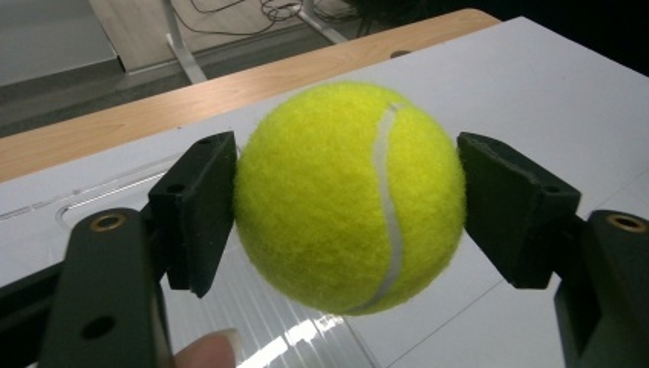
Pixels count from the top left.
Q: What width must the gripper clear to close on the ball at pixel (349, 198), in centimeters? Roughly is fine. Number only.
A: 7
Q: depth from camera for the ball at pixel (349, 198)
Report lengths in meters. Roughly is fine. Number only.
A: 0.08
